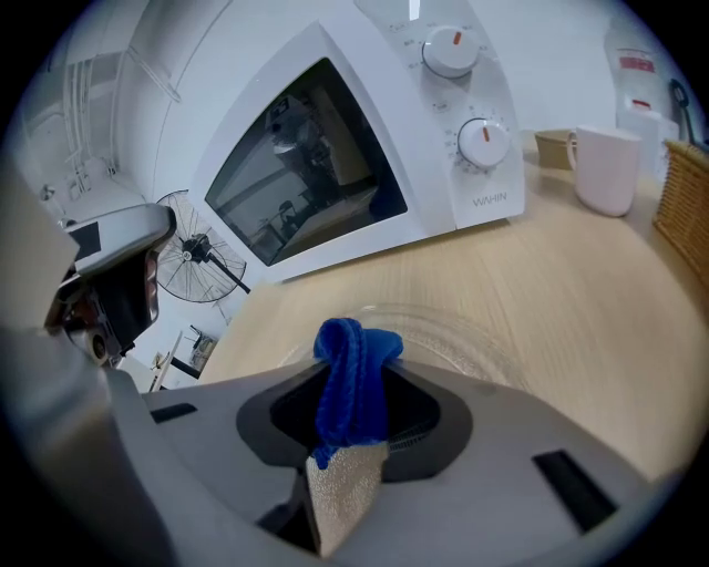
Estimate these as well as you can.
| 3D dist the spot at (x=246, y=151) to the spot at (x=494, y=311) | 0.296 metres |
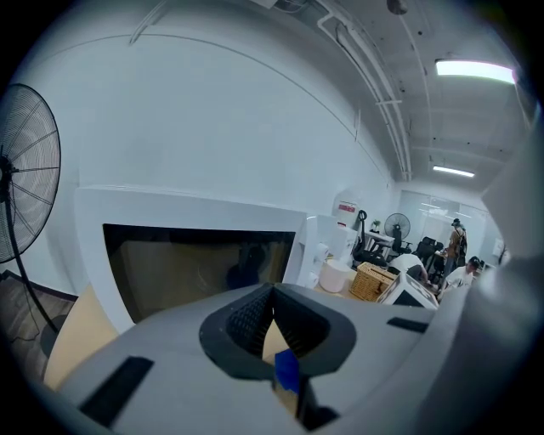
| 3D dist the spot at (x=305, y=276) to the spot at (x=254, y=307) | 0.189 metres |
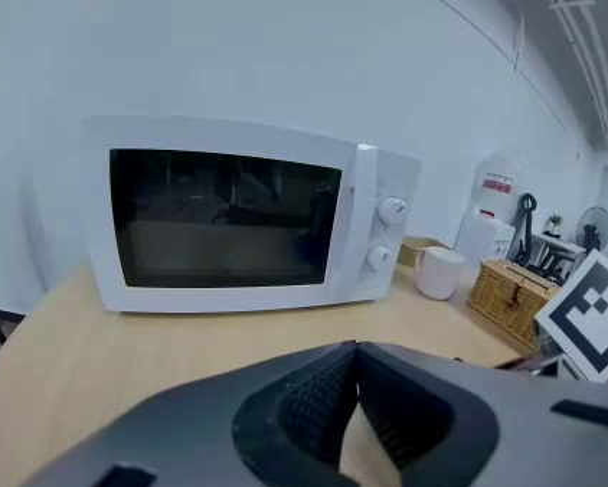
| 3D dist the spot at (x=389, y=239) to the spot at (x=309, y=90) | 0.832 metres |
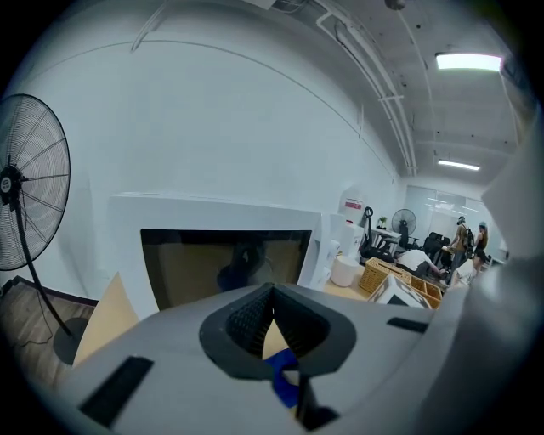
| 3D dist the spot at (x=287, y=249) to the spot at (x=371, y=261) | 0.435 metres |
